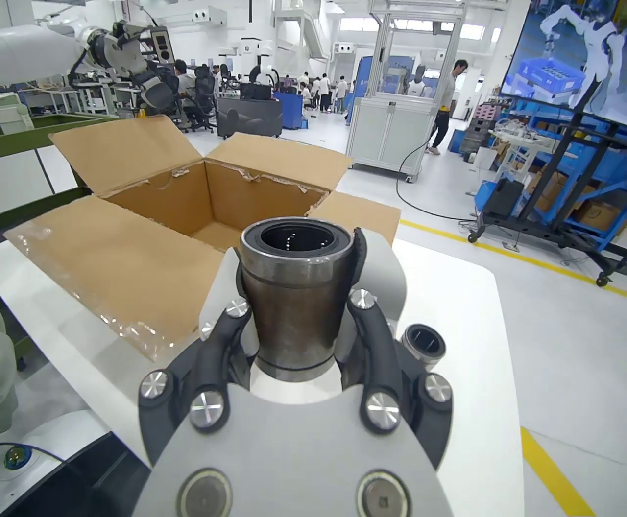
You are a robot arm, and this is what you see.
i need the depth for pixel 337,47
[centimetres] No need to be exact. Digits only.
533
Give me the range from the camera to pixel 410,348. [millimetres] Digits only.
281
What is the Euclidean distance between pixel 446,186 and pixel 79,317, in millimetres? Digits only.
3496
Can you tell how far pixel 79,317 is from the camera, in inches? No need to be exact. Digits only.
14
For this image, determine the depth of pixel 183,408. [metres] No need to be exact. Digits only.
0.07
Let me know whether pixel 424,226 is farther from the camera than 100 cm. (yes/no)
Yes.
